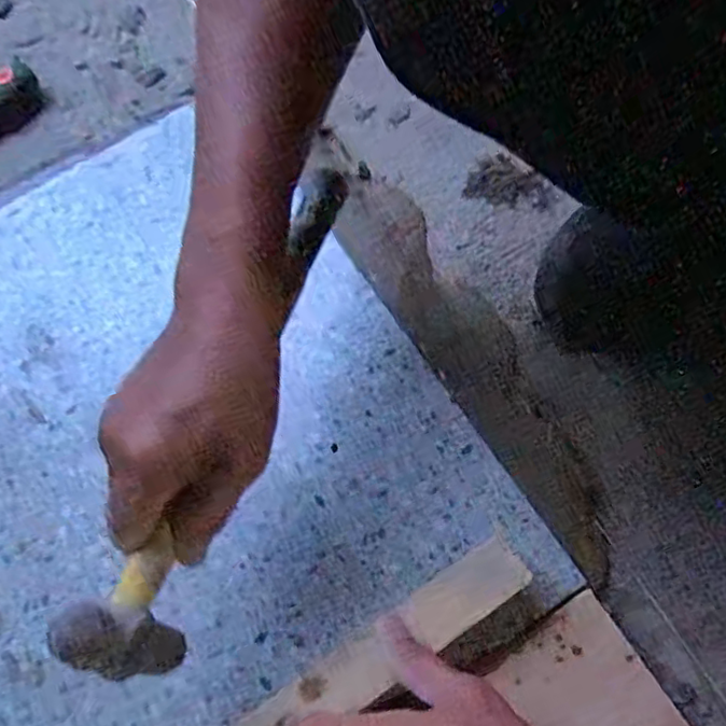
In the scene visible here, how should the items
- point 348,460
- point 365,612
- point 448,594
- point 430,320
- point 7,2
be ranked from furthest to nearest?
1. point 7,2
2. point 430,320
3. point 348,460
4. point 365,612
5. point 448,594

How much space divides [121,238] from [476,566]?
379mm

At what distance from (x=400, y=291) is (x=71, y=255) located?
10.11 inches

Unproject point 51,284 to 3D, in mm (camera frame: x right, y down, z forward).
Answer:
(-236, -54, 544)

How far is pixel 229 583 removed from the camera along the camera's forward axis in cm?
44.5

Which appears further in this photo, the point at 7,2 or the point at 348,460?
the point at 7,2

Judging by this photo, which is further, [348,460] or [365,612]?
[348,460]

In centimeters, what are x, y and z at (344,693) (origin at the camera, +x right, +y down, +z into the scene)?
(-1.2, 19.8, 35.9)

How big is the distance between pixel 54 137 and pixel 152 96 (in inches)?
3.62

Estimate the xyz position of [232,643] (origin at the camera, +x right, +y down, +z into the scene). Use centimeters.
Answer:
(-9.1, 19.6, 43.1)

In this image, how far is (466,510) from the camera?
44.8 cm

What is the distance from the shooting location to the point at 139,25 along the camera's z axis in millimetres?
679

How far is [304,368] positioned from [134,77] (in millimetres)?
345

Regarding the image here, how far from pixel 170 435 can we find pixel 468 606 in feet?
0.65

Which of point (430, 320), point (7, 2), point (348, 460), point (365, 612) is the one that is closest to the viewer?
point (365, 612)

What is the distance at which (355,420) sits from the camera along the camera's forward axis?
1.579 feet

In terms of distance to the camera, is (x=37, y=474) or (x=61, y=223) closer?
(x=37, y=474)

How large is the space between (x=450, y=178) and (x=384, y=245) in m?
0.10

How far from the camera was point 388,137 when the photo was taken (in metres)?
0.61

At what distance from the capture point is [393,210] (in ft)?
1.90

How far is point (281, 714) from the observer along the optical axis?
358mm

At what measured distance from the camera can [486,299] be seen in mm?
544

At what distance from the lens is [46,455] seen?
49.5 cm
